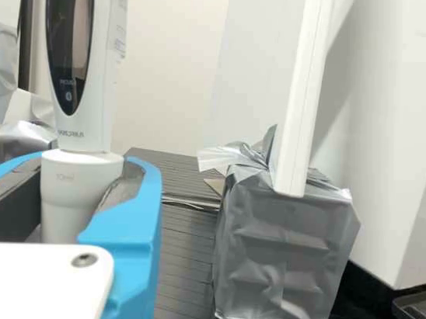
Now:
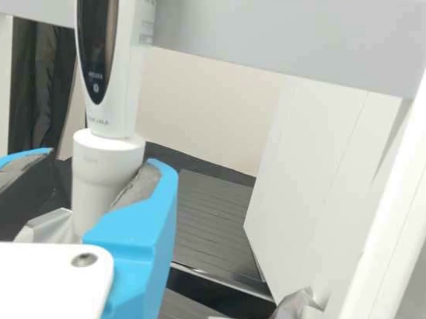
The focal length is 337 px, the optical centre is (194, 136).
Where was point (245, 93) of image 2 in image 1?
[176, 102]
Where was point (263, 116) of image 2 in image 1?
[193, 121]
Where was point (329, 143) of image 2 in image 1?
[264, 43]
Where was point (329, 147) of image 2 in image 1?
[265, 45]
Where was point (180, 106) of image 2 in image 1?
[114, 119]
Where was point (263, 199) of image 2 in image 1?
[212, 128]
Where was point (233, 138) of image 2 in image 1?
[167, 146]
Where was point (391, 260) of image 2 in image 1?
out of view
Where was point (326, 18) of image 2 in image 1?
out of view
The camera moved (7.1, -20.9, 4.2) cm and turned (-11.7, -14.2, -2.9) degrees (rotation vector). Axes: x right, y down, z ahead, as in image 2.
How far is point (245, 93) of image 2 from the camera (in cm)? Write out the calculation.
Same point in image 1: (176, 102)
Lens distortion: small
With the camera's turn undone = (176, 102) rotated by (11.7, 14.2, 2.9) degrees = (265, 30)
Shift in y = 30 - 93 = -63 px
Pixels from centre = 30 - 136 = -106 px
Depth = (focal length * move down - pixels from centre * move ahead) / shift = (337 * (-20.9) - (-106) * 4.2) / (-63) = (-7043.3 - (-445.2)) / (-63) = -6598.1 / (-63) = 104.7 cm
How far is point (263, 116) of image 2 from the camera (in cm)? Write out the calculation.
Same point in image 1: (193, 121)
Lens distortion: small
With the camera's turn undone = (193, 121) rotated by (11.7, 14.2, 2.9) degrees = (282, 51)
Shift in y = 51 - 116 = -65 px
Pixels from centre = 51 - 136 = -85 px
Depth = (focal length * move down - pixels from centre * move ahead) / shift = (337 * (-20.9) - (-85) * 4.2) / (-65) = (-7043.3 - (-357)) / (-65) = -6686.3 / (-65) = 102.9 cm
